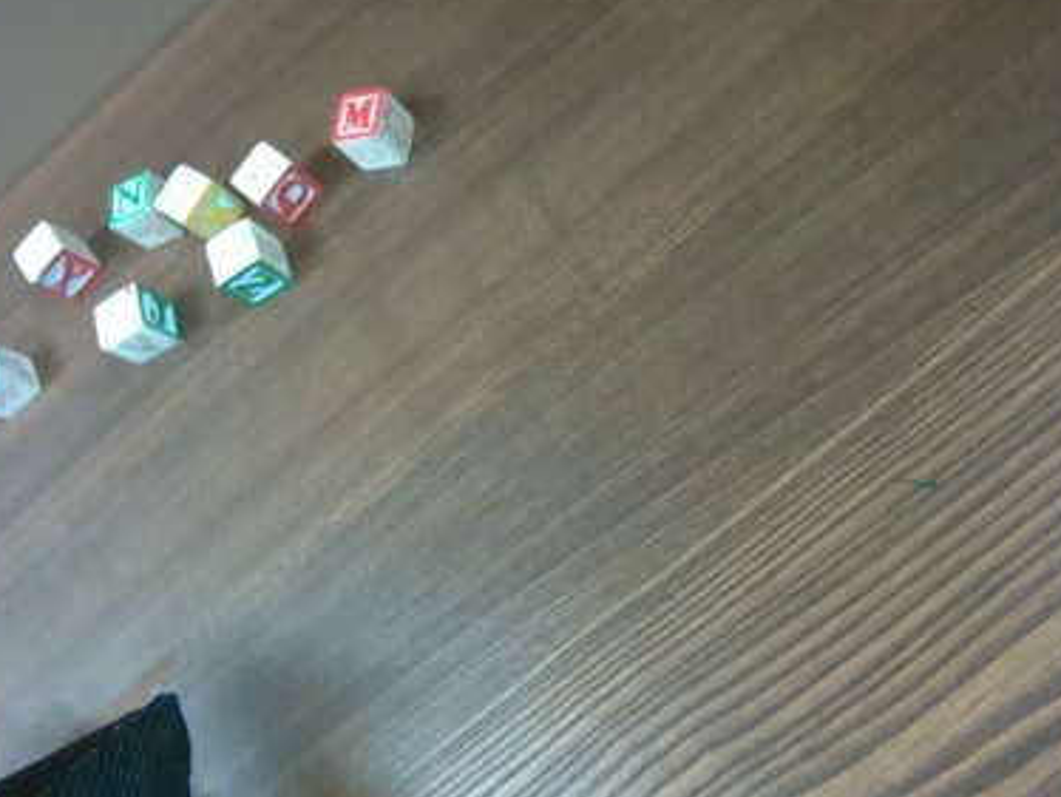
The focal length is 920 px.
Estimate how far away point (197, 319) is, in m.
0.524
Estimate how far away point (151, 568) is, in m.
0.483
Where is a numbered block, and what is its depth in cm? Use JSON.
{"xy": [373, 123], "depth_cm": 48.4}
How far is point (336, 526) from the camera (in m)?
0.454
